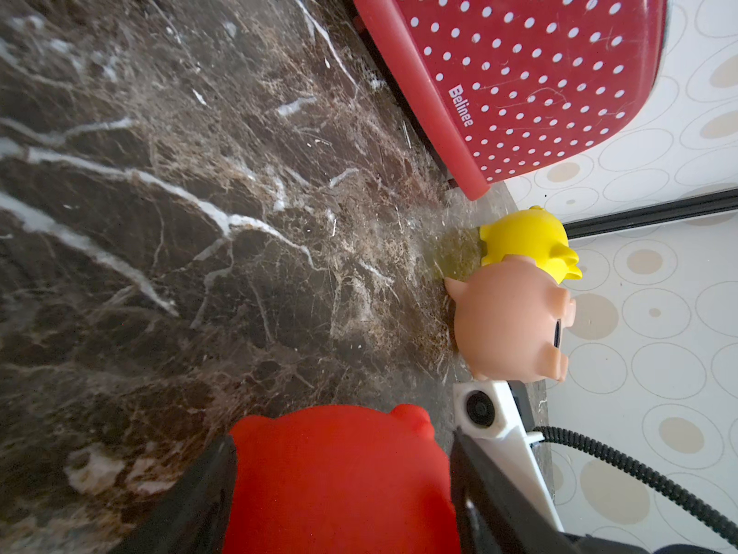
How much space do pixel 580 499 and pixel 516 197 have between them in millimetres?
625

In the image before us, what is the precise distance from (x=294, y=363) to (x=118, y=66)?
0.490ft

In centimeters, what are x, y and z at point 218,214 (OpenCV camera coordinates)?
(-7.4, -2.8, 14.4)

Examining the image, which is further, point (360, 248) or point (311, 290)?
point (360, 248)

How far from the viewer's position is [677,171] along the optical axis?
679 mm

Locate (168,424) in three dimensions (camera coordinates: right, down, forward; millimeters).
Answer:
(-80, 55, 116)

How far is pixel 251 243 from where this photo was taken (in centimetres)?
15.8

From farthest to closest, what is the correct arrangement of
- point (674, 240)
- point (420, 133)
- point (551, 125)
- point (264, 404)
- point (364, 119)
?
point (674, 240)
point (420, 133)
point (551, 125)
point (364, 119)
point (264, 404)

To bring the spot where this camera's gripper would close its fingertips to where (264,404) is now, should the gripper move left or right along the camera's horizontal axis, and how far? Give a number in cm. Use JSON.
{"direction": "left", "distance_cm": 4.4}

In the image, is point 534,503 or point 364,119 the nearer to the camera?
point 534,503

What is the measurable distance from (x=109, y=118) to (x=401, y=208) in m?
0.224

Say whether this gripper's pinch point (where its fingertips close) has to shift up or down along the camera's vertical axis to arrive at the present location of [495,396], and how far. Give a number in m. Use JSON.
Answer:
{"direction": "down", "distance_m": 0.020}

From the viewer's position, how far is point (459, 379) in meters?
0.354

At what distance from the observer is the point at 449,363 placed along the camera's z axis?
0.338 metres

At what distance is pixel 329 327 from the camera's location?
19.7 cm

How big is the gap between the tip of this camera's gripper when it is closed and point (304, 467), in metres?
0.015

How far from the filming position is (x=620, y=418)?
2.303 ft

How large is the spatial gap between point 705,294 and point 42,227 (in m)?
0.993

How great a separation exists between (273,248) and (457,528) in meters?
0.138

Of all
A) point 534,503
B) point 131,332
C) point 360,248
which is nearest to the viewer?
point 131,332

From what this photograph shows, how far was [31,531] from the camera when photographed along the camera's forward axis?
8.3cm

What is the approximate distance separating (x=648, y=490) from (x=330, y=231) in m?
0.819

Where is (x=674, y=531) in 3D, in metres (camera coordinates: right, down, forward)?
(0.546, 0.429, 0.614)

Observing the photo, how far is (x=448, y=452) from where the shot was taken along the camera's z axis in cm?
30.6

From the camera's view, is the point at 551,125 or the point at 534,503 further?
the point at 551,125

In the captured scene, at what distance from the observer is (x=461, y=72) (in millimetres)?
280

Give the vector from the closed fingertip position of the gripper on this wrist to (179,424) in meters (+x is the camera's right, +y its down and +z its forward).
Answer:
(-0.068, 0.006, 0.025)
